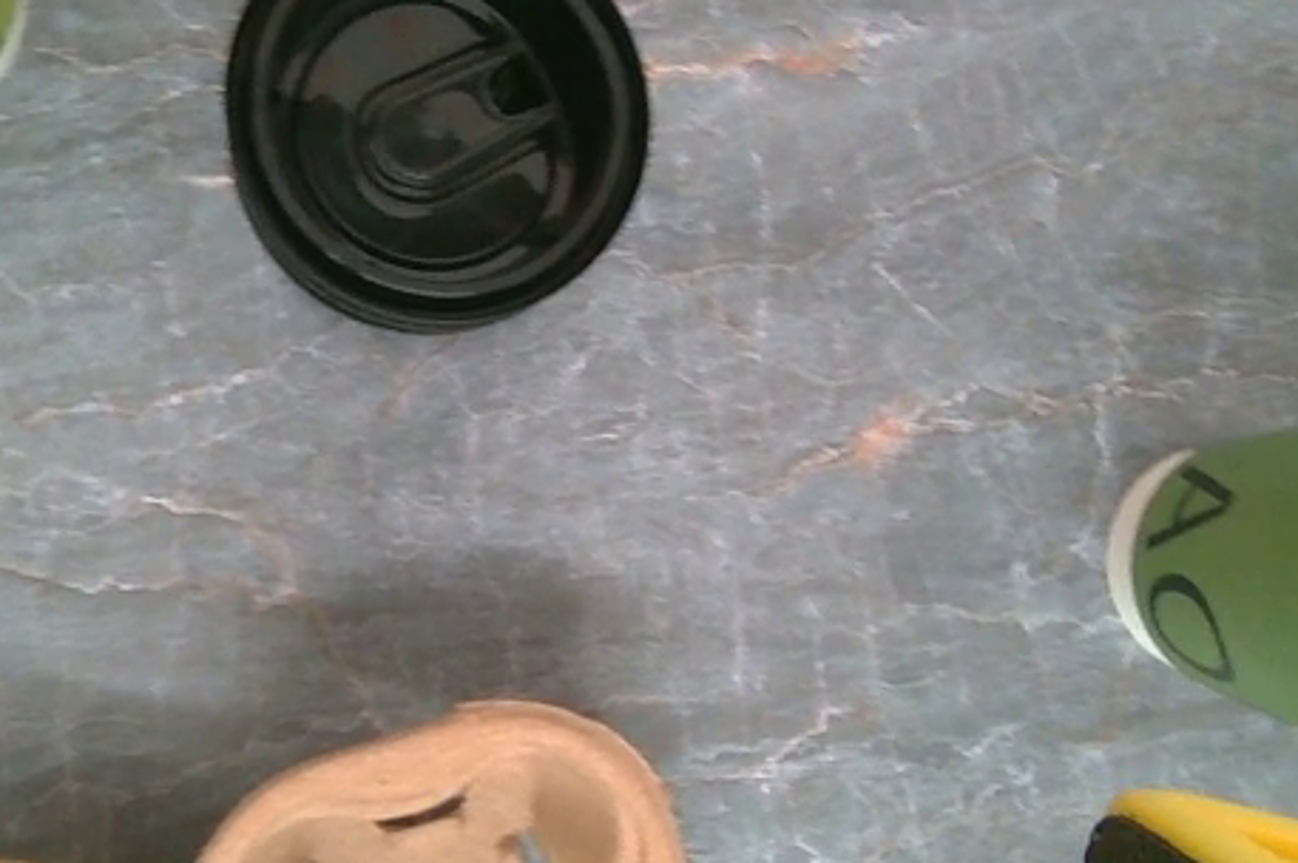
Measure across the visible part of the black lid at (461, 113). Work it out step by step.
True size ≈ 8.8 cm
Edge pixels: (228, 113), (646, 113)
Size in pixels = 646 − 228 = 418 px
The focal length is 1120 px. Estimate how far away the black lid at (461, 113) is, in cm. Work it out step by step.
Depth = focal length × true size / size in pixels = 1120 × 8.8 / 418 = 23.6 cm
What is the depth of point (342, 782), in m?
0.23
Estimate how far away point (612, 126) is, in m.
0.24
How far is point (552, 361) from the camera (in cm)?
28.2
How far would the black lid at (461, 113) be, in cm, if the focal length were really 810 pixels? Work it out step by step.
Depth = focal length × true size / size in pixels = 810 × 8.8 / 418 = 17.1 cm
